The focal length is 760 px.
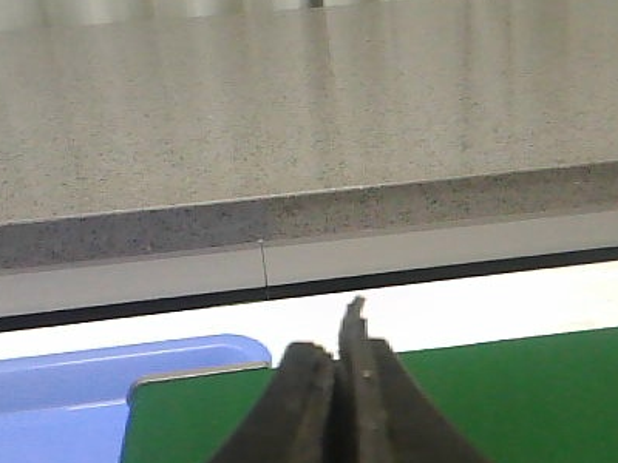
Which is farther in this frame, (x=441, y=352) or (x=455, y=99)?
(x=455, y=99)

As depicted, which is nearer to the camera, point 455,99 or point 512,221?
point 512,221

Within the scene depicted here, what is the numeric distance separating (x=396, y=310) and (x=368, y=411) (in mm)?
507

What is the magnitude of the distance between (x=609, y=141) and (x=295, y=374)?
56.3 cm

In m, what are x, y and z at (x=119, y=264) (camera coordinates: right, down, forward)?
(-0.147, 0.026, 0.597)

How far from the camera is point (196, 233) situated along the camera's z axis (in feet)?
1.922

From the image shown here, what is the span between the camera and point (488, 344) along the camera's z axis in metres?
0.439

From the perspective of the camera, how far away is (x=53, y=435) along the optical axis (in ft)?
1.650

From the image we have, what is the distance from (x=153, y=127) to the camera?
0.726 meters

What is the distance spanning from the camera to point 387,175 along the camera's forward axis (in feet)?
1.941

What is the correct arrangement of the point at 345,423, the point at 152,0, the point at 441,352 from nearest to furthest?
the point at 345,423, the point at 441,352, the point at 152,0

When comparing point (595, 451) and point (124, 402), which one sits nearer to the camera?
point (595, 451)

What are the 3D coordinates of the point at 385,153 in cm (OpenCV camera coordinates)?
(6.4, -6.5, 62.8)

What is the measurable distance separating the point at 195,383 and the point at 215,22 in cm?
77.4

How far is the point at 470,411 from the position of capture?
39.4 cm

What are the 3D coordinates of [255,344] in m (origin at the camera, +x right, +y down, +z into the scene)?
(-0.036, 0.078, 0.523)

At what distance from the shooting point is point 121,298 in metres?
0.616

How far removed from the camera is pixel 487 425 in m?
0.384

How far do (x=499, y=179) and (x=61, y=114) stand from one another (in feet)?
1.481

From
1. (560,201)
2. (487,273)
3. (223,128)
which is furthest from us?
(223,128)

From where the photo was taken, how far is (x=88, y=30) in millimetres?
1100

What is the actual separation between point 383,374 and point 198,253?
0.501 m

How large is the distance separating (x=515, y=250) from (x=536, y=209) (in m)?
0.043
